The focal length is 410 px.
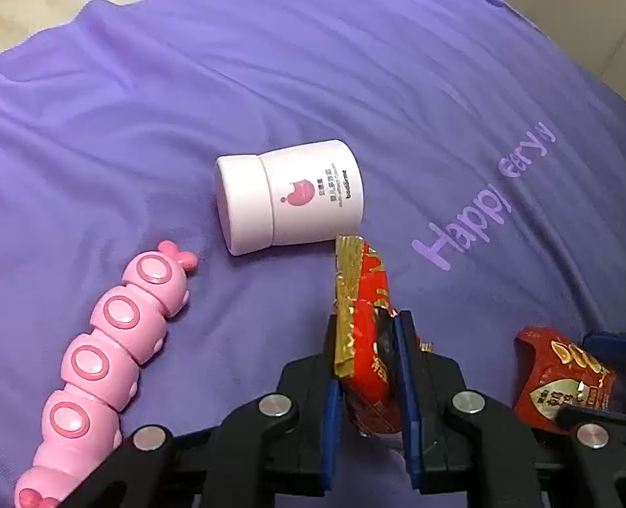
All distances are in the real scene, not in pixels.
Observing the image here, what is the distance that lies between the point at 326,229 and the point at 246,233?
40 mm

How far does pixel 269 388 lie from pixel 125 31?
305mm

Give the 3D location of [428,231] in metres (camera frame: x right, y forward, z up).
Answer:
(0.069, 0.235, 0.013)

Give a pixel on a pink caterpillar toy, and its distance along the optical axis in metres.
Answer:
(107, 377), 0.136 metres

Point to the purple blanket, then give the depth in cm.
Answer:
(239,74), 28.0 cm

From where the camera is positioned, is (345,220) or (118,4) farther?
(118,4)

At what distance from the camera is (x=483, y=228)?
246 millimetres

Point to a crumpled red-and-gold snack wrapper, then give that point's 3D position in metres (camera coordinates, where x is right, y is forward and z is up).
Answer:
(360, 312), at (0.013, 0.112, -0.016)

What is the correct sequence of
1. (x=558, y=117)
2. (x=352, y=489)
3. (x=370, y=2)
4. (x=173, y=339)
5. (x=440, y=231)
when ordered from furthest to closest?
(x=370, y=2), (x=558, y=117), (x=440, y=231), (x=173, y=339), (x=352, y=489)

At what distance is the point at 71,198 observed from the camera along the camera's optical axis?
0.19 m

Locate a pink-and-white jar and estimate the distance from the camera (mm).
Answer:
[289,194], 186 mm

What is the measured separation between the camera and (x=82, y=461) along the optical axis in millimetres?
114

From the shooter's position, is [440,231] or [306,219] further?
[440,231]

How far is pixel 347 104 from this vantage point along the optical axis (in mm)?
288

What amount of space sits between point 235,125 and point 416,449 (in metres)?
0.22

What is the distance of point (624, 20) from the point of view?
491mm

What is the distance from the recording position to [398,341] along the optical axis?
0.336 ft

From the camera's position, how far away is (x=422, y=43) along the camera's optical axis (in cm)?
39.9

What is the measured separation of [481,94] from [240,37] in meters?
0.24

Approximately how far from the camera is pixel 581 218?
278 millimetres

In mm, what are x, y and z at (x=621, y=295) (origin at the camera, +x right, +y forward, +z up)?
(229, 238, -36)
